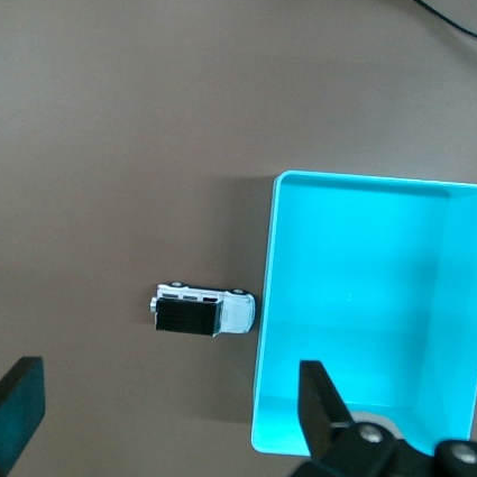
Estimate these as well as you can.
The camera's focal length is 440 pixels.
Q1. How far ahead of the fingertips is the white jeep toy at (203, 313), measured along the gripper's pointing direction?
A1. 35.0 cm.

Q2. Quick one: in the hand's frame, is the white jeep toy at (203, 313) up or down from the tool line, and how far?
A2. Down by 10.7 cm.

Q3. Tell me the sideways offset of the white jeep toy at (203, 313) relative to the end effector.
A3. Right by 1.4 cm.

